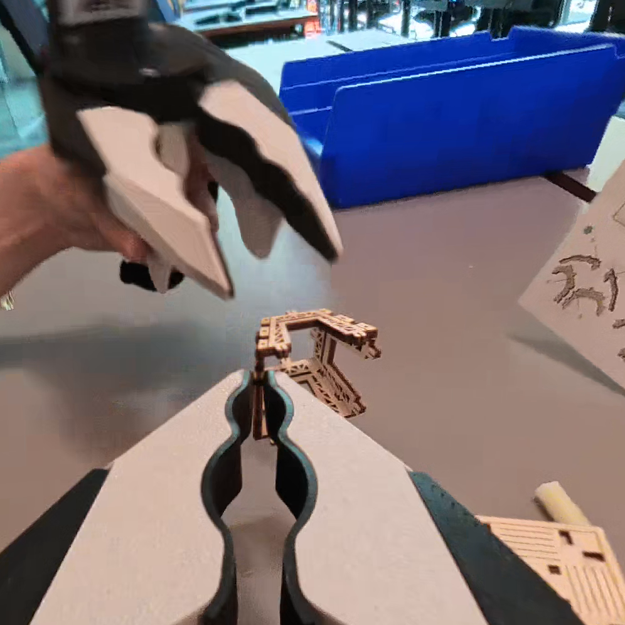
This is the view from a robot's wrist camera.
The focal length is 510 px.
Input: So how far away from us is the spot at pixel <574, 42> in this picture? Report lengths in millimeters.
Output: Approximately 611 mm.
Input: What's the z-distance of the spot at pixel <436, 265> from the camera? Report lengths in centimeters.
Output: Roughly 41.0 cm from the viewpoint.
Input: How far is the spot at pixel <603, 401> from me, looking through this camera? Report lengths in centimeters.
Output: The depth is 26.6 cm.
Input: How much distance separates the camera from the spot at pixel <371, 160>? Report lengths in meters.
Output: Looks like 0.510 m.
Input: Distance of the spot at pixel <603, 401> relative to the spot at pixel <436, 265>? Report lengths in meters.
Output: Around 0.172 m, point to point.
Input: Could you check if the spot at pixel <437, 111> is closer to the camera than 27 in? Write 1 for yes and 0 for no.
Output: 1
